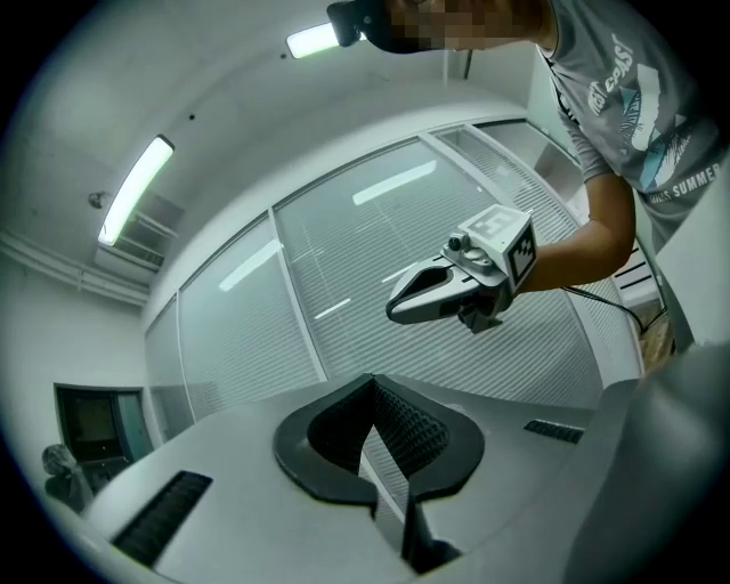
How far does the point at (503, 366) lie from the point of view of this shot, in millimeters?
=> Looks like 606 millimeters.
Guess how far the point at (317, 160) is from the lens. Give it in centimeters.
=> The point at (317, 160) sits about 118.4 centimeters away.
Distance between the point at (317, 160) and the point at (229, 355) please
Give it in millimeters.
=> 1589 millimeters
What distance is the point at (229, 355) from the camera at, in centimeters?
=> Its depth is about 90.1 centimeters.
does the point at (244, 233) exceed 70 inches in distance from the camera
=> no
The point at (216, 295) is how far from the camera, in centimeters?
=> Its depth is about 104.7 centimeters.
